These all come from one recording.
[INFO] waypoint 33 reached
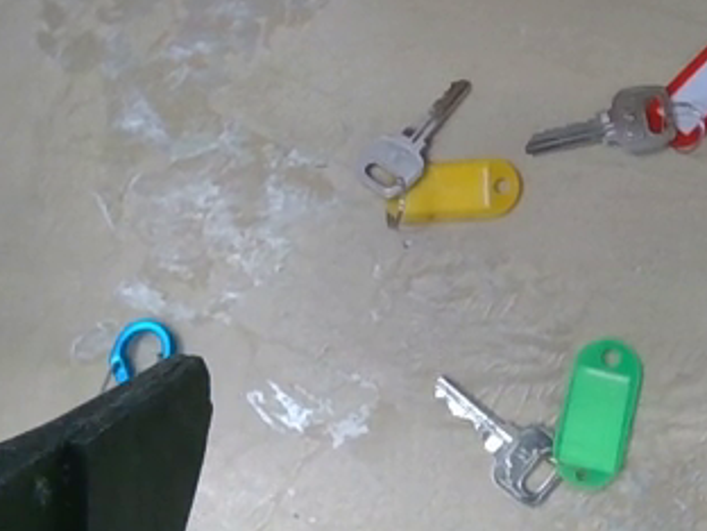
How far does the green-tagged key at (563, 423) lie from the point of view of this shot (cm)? About 28.2 cm.
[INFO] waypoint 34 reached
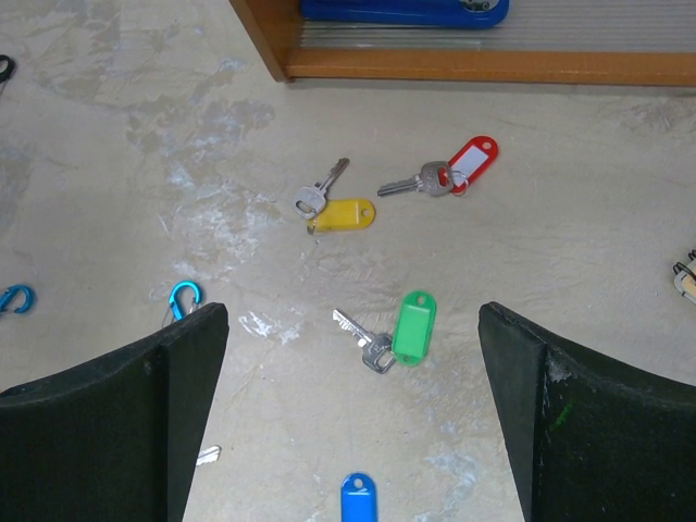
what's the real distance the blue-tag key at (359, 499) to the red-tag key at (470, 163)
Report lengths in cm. About 23.2 cm.
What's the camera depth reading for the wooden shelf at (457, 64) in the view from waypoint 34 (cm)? About 28.7 cm.
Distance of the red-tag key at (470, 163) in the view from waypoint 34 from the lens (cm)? About 29.5 cm.
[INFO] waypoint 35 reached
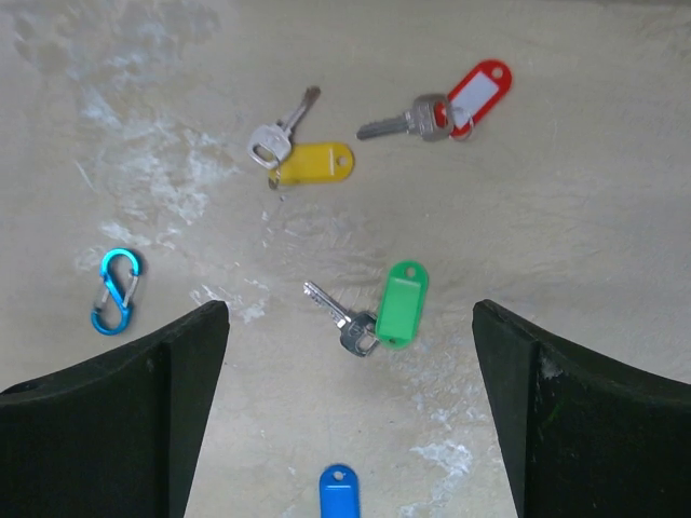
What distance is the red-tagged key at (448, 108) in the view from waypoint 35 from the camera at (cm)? About 22.8 cm.
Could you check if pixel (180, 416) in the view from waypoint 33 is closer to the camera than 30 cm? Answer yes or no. Yes.
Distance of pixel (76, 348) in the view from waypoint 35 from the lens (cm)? About 25.3 cm.
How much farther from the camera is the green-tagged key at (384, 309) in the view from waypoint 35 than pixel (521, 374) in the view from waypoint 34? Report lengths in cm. 12.1 cm.
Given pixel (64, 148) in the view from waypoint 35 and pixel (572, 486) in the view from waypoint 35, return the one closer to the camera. Pixel (572, 486) in the view from waypoint 35.
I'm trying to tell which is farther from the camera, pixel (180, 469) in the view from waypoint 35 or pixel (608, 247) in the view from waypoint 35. Pixel (608, 247) in the view from waypoint 35.
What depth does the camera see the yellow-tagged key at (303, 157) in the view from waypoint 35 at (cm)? About 23.6 cm.
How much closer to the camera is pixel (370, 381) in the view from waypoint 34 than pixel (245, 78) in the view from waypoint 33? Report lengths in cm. 7.8 cm.
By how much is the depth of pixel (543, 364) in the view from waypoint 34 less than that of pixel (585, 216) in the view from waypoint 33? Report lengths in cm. 20.2 cm.
